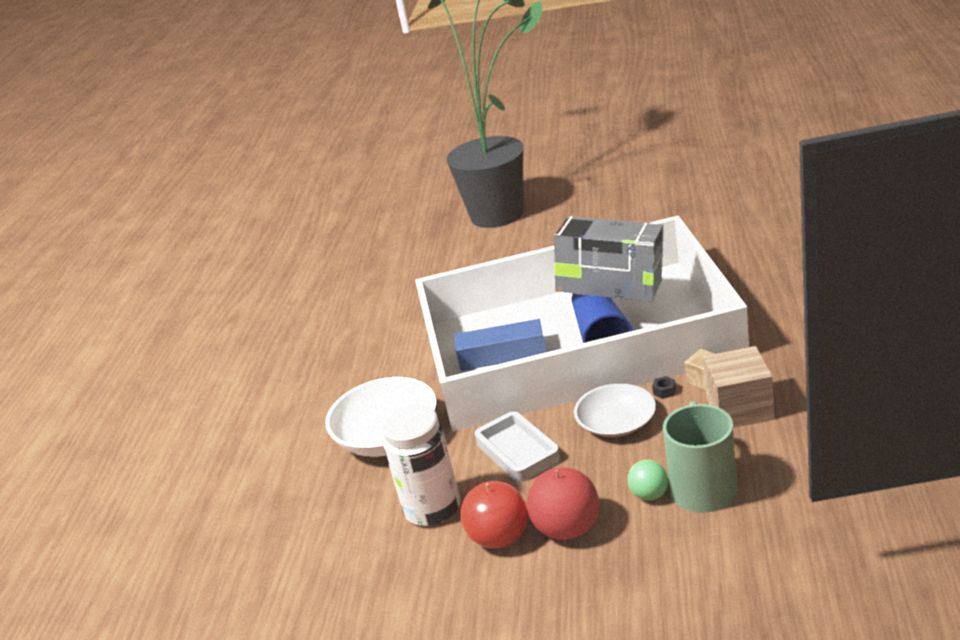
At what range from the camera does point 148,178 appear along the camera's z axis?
7.320 ft

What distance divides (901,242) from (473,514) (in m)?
0.50

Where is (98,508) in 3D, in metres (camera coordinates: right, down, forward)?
(-0.468, 0.231, 1.336)

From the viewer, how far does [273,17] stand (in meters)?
3.10

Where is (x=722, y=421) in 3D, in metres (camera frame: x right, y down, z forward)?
(0.254, 0.106, 1.143)

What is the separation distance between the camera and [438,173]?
1.99 metres

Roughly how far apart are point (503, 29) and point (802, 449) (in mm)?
1689

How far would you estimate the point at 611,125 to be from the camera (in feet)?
6.66

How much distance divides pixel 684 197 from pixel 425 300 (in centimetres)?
51.3

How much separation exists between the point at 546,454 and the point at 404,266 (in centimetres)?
56.5

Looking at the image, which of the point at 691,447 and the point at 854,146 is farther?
the point at 691,447

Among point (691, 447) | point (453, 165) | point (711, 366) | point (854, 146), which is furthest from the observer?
point (453, 165)

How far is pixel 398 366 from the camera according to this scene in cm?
148.0

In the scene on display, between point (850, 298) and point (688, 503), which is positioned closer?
point (850, 298)

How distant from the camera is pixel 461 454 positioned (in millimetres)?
1297

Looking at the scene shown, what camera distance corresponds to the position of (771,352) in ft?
4.44

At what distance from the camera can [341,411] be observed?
4.477 ft
